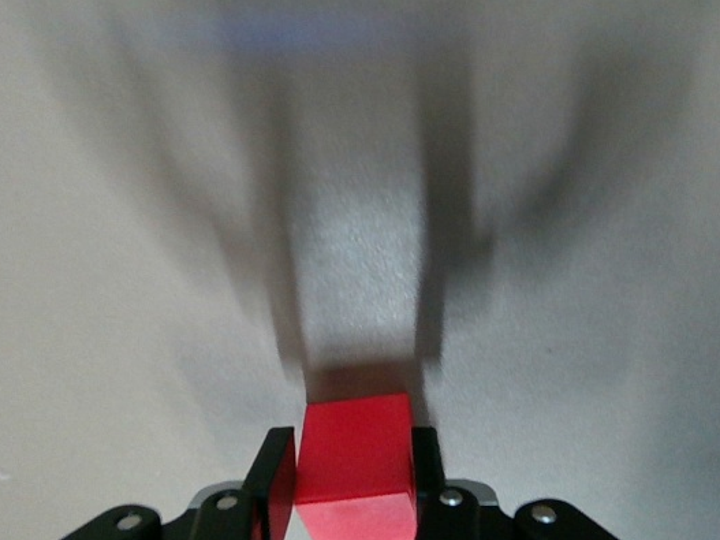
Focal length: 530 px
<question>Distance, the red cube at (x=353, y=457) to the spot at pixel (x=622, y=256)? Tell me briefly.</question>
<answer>Between the red cube at (x=353, y=457) and the spot at pixel (x=622, y=256), the distance is 9.6 cm.</answer>
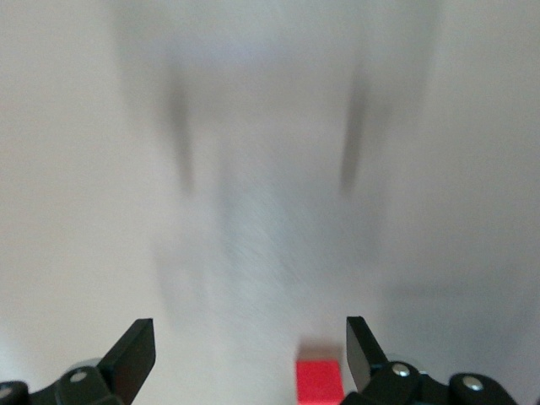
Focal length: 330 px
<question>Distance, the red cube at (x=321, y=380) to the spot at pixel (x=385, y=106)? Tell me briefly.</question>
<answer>Between the red cube at (x=321, y=380) and the spot at pixel (x=385, y=106), the distance is 22.6 cm.</answer>
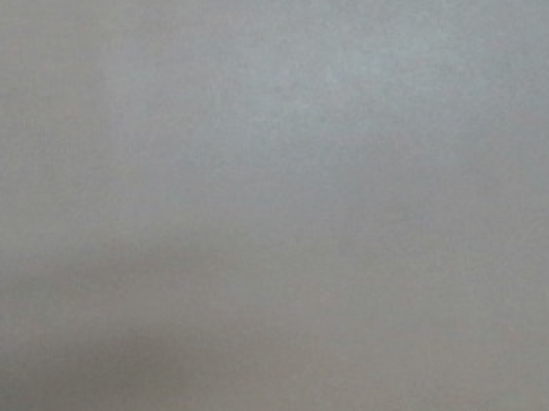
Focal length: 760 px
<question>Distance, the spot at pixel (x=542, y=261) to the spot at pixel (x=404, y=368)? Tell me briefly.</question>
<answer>Between the spot at pixel (x=542, y=261) and the spot at pixel (x=404, y=368), the distance is 15.5 cm.</answer>
